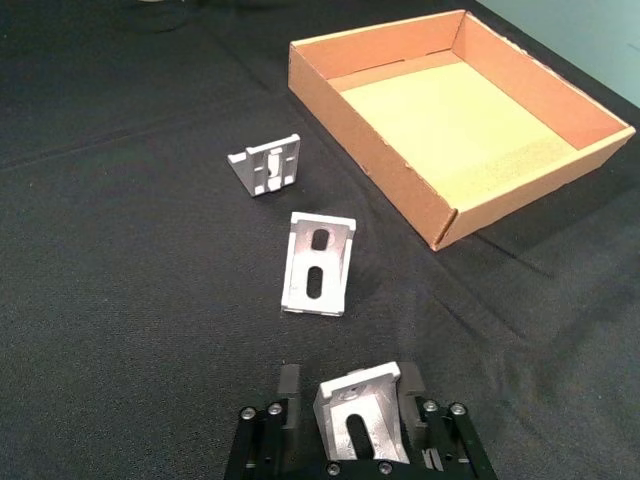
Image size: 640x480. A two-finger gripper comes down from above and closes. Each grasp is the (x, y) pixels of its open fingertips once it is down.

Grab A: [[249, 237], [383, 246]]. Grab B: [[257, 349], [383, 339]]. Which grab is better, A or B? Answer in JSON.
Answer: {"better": "A", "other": "misses"}

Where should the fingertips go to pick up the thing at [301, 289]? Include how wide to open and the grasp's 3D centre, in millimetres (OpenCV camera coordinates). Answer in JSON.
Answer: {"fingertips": [[266, 265], [364, 276]], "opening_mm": 57, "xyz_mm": [-2, 17, 227]}

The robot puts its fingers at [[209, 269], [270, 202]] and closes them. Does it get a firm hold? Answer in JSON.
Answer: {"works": false, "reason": "finger_hits_object"}

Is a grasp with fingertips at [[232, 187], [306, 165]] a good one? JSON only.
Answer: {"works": true}

